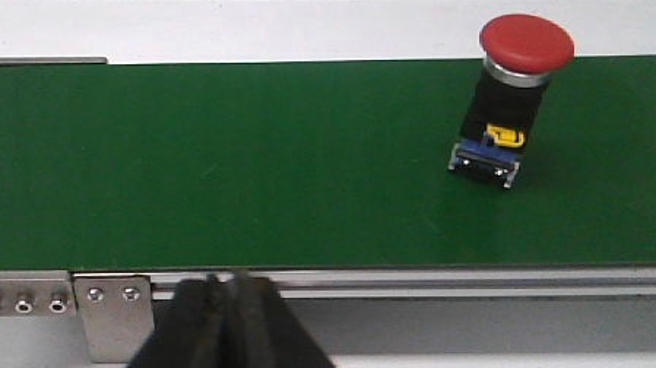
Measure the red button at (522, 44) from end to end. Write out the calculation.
Physical size ≈ 3.8 cm
Edge pixels: (481, 44), (573, 44)
Apparent size = 573 - 481 = 92 px
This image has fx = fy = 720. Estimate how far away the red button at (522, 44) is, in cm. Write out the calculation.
Distance from the camera = focal length · physical size / apparent size = 720 · 3.8 / 92 = 29.7 cm
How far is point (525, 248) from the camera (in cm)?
32.1
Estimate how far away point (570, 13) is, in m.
0.573
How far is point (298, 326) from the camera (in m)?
0.094
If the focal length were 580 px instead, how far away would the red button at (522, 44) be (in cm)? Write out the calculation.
Distance from the camera = focal length · physical size / apparent size = 580 · 3.8 / 92 = 24.0 cm
